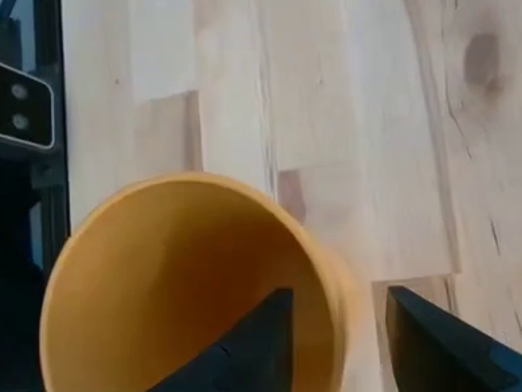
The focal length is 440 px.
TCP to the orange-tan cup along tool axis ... 4.5 centimetres
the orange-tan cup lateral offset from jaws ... left 5.2 centimetres
